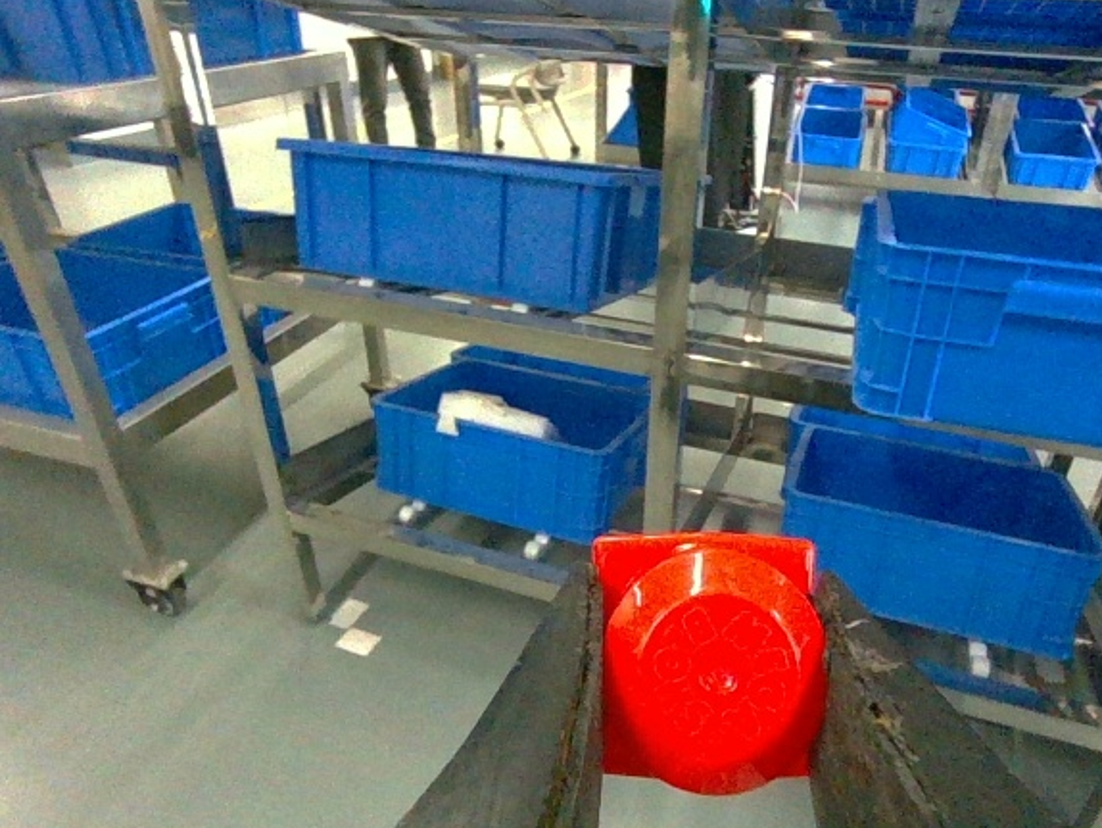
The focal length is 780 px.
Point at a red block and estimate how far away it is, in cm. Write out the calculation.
Position in the image: (711, 665)
Edges: (716, 548), (716, 794)
Apparent span = 794 - 548 = 246 px
Physical span ≈ 2.7 cm
Distance = focal length × physical span / apparent span = 780 × 2.7 / 246 = 8.6 cm
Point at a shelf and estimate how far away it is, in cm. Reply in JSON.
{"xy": [676, 314], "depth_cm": 87.7}
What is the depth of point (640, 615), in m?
0.087
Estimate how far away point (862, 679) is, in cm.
7.5
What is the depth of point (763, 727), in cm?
8.4
